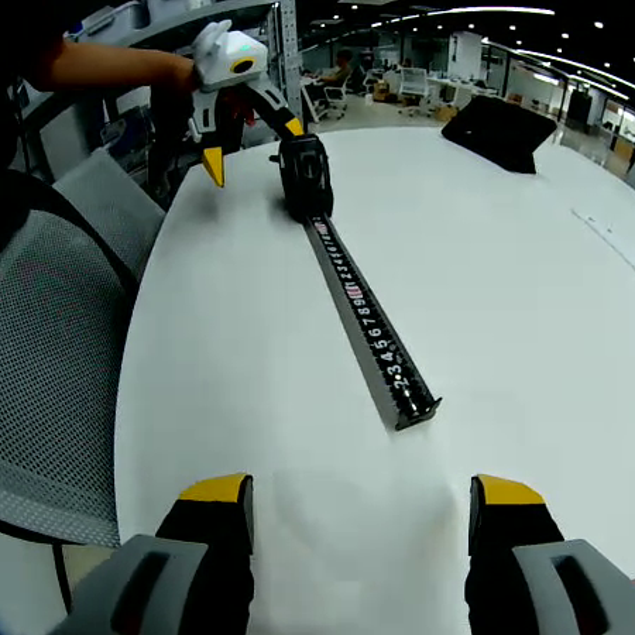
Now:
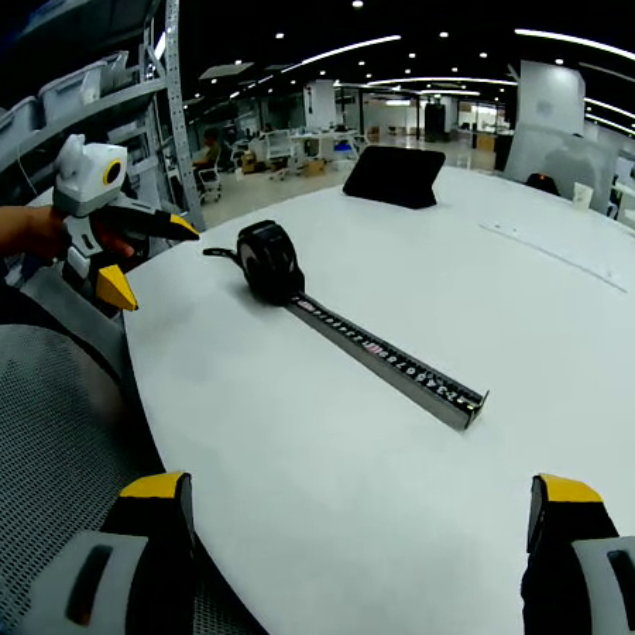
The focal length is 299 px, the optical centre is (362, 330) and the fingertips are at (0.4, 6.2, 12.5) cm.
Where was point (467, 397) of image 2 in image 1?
[417, 392]
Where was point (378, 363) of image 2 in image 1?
[348, 310]
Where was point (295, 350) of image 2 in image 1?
[288, 271]
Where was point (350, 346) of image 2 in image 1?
[335, 282]
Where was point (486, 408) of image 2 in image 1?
[433, 417]
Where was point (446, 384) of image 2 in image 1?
[404, 365]
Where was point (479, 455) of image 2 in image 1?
[398, 464]
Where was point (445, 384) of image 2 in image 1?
[402, 364]
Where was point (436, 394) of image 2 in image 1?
[383, 372]
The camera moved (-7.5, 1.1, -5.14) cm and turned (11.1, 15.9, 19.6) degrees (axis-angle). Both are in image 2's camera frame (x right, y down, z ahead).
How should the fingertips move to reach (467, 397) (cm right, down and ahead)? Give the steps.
Same point in image 1: (417, 392)
Lens distortion: small
Without the rotation = (417, 392) rotated by (-11.1, -15.9, -19.6) degrees = (364, 444)
Disparity in x = 364 - 467 = -103 px
Pixels from centre = 364 - 362 = 2 px
Depth = (focal length * move right - pixels from centre * move ahead) / disparity = (299 * (-7.5) - 2 * (-5.14)) / (-103) = (-2242.5 - (-10.28)) / (-103) = -2232.22 / (-103) = 21.7 cm
Right of the camera ≈ 8.1 cm
Down from the camera ≈ 5.2 cm
From the fingertips = (right, down, depth) - fingertips = (8.1, 5.2, 21.7) - (0.4, 6.2, 12.5) = (7.7, -1.0, 9.2) cm
Is that point where the fingertips would close? no
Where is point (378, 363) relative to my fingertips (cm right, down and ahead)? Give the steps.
Same point in image 1: (348, 310)
Lens distortion: small
Without the rotation = (348, 310) rotated by (-11.1, -15.9, -19.6) degrees = (266, 389)
Disparity in x = 266 - 378 = -112 px
Pixels from centre = 266 - 362 = -96 px
Depth = (focal length * move right - pixels from centre * move ahead) / disparity = (299 * (-7.5) - (-96) * (-5.14)) / (-112) = (-2242.5 - 493.44) / (-112) = -2735.94 / (-112) = 24.4 cm
Right of the camera = (x - centre x) * depth / focal length = (378 - 362) * 24.4 / 299 = 1.3 cm
Down from the camera = (y - centre y) * depth / focal length = (363 - 330) * 24.4 / 299 = 2.7 cm
From the fingertips = (right, down, depth) - fingertips = (1.3, 2.7, 24.4) - (0.4, 6.2, 12.5) = (0.9, -3.5, 11.9) cm
Is that point where the fingertips would close? no
